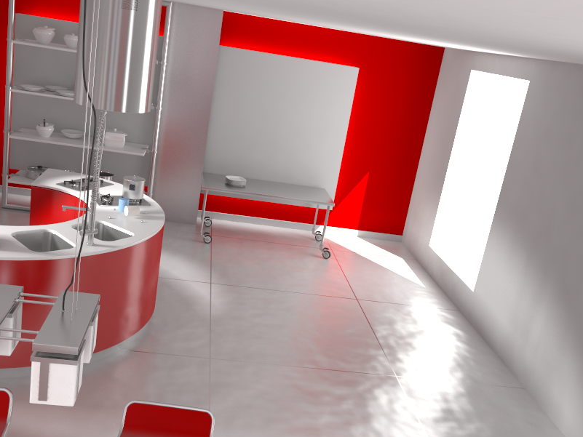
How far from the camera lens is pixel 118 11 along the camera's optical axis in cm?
498

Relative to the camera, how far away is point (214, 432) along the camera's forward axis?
408 centimetres

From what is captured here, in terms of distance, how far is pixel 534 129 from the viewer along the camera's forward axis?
575 cm

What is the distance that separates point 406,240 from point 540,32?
6.75m

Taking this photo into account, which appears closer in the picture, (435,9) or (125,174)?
(435,9)

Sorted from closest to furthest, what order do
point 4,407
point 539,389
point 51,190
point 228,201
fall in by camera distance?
1. point 4,407
2. point 539,389
3. point 51,190
4. point 228,201

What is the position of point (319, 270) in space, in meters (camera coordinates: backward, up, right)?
(-7.24, -0.59, 0.31)

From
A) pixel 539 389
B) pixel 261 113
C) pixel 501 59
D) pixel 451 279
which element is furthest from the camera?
pixel 261 113

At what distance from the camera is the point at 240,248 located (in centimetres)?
753

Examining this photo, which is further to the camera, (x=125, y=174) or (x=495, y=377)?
(x=125, y=174)

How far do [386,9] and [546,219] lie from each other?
373 cm

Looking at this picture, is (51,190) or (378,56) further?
(378,56)

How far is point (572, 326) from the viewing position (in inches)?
190

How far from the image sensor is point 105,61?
200 inches

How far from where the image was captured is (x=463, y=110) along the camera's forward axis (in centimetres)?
741

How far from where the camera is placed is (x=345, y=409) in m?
4.59

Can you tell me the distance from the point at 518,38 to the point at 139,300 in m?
3.32

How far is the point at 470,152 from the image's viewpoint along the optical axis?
7.57 metres

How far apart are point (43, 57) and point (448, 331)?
5.38m

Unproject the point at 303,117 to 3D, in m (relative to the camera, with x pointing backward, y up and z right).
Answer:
(-7.93, 1.24, 0.15)

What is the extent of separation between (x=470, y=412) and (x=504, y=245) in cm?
180

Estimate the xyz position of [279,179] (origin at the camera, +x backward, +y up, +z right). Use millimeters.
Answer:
(-8117, 484, -148)

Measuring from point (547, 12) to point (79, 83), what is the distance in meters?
4.52
